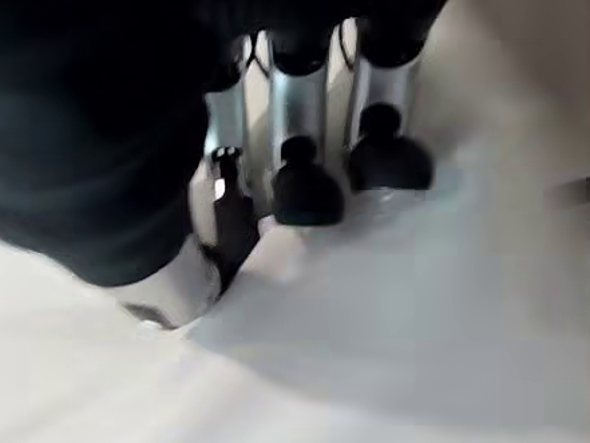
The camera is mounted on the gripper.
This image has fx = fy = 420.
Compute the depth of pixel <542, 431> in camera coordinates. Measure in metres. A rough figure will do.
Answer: It's about 0.13 m away.
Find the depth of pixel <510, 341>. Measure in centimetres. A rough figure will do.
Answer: About 14 cm.
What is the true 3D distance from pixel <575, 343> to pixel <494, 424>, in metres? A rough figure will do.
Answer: My estimate is 0.04 m.
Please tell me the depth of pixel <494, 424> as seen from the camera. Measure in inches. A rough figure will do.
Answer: It's 5 in away.
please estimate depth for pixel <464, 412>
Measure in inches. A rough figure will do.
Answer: I'd say 5 in.
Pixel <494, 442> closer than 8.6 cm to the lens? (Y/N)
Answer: N
